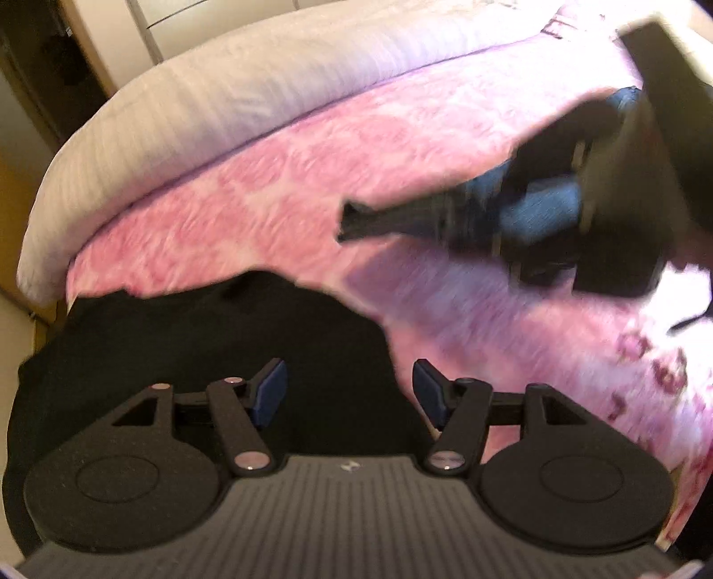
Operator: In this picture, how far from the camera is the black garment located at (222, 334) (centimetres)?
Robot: 29.8 centimetres
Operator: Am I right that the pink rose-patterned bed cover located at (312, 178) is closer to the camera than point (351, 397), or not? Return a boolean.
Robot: false
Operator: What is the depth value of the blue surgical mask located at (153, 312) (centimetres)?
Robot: not visible
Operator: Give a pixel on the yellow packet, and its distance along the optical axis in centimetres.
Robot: yellow packet not visible
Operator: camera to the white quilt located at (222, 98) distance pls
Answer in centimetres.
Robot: 44.9 centimetres
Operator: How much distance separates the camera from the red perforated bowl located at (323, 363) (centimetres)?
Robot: not in this picture
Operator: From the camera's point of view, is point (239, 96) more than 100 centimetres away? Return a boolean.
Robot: false
